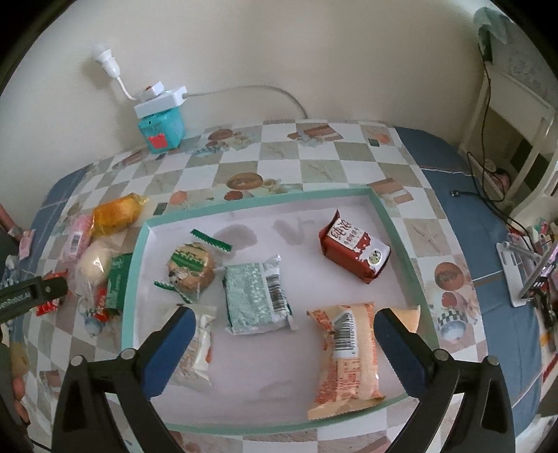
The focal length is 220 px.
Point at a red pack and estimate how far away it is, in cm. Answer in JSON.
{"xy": [356, 256], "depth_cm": 19.5}
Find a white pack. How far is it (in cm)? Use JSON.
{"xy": [199, 345], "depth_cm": 16.1}
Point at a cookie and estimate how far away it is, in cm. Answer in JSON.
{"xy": [190, 267], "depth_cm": 20.0}
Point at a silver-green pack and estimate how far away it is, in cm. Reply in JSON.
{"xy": [256, 298], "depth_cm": 17.6}
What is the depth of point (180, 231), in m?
0.245
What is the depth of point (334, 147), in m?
0.341
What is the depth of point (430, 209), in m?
0.261
